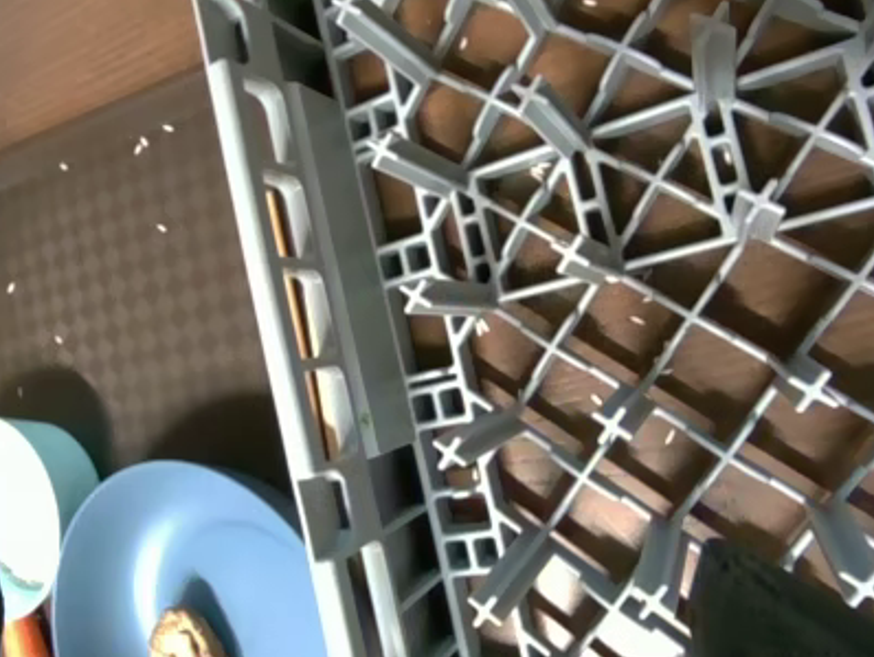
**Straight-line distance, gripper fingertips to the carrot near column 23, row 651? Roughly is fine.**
approx. 44 centimeters

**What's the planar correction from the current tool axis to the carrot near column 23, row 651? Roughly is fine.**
left by 21 centimeters / down by 30 centimeters

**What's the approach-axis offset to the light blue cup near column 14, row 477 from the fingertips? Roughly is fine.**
approx. 29 centimeters

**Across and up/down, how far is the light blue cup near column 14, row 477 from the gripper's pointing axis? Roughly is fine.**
left by 21 centimeters / down by 18 centimeters

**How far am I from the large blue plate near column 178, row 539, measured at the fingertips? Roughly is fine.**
approx. 32 centimeters

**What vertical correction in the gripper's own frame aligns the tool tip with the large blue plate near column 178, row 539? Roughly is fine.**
down by 19 centimeters

